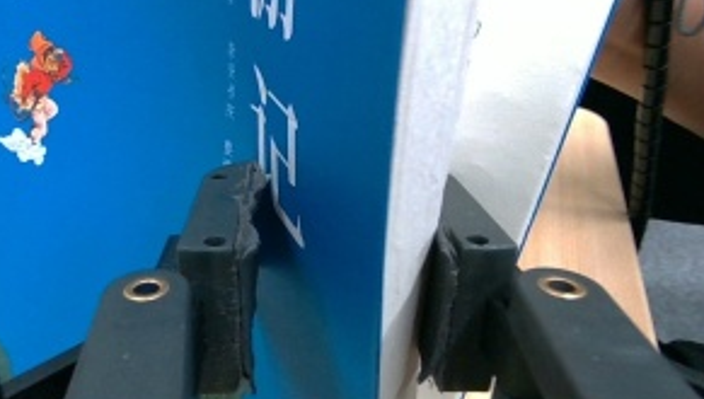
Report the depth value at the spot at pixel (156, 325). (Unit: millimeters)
The camera is 63 mm from the spot at pixel (156, 325).
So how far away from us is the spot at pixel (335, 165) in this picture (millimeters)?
85 mm or so.
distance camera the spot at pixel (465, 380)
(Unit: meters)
0.087 m or so.
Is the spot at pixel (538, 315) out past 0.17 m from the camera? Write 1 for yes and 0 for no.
0
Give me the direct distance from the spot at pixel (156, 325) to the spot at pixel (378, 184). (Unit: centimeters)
Straight line: 3.6 cm.
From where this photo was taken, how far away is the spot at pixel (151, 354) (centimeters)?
The camera is 5.8 cm from the spot at pixel (151, 354).
